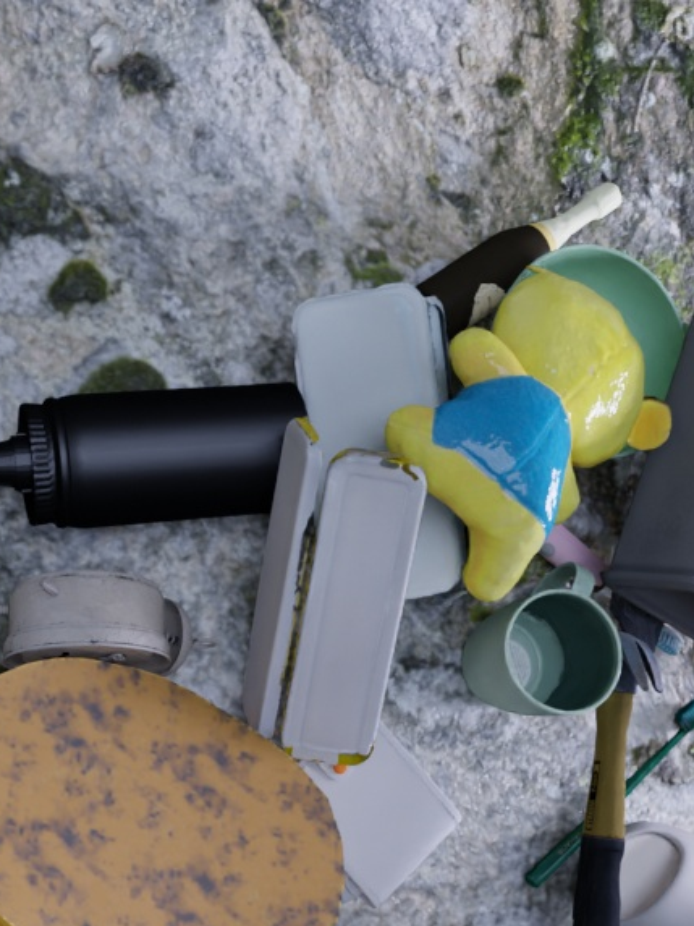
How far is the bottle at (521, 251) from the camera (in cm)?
107.9
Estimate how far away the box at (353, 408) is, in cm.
101.4
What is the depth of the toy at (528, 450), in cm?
94.7
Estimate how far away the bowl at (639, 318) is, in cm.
105.9
